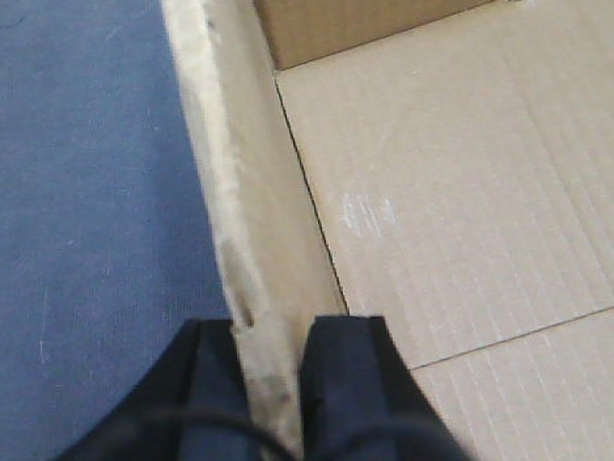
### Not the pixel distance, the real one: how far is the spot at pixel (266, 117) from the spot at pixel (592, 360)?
About 18.0 cm

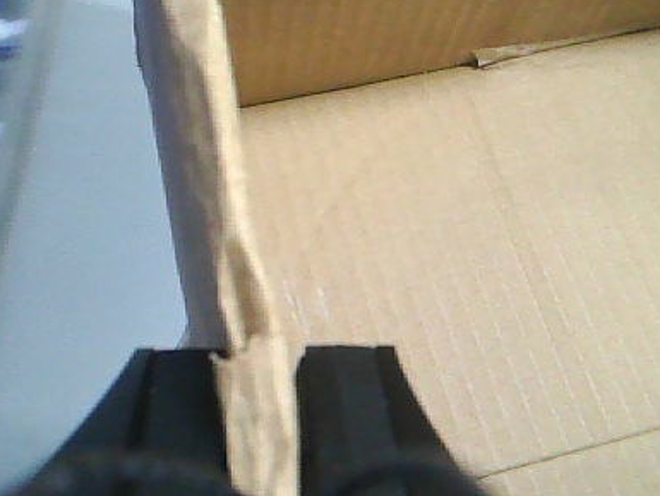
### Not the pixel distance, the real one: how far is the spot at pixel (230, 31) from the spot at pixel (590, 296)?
About 16.0 cm

